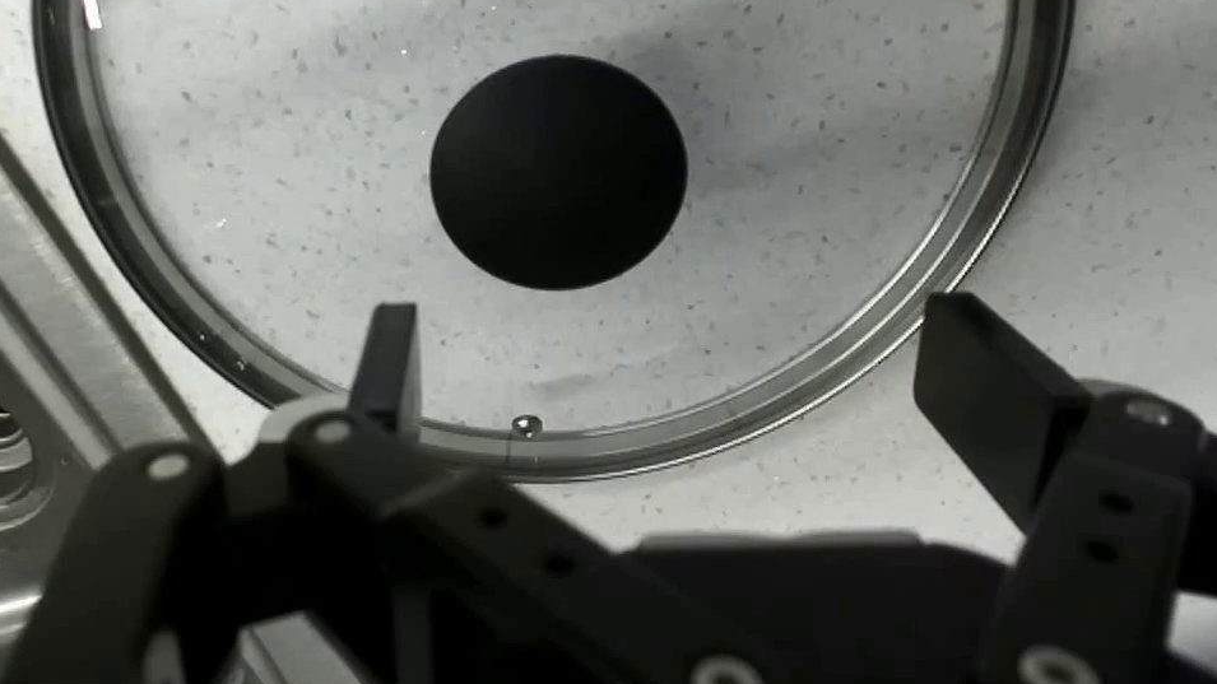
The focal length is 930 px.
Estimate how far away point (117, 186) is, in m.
0.28
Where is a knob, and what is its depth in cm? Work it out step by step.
Pixel: (558, 173)
Endpoints: (444, 230), (672, 116)
Apparent span = sqrt((672 - 444)^2 + (230 - 116)^2) = 255 px
Actual span ≈ 5.8 cm
Depth = focal length * actual span / apparent span = 930 * 5.8 / 255 = 21.2 cm
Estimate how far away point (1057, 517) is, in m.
0.09
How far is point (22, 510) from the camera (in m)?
0.53
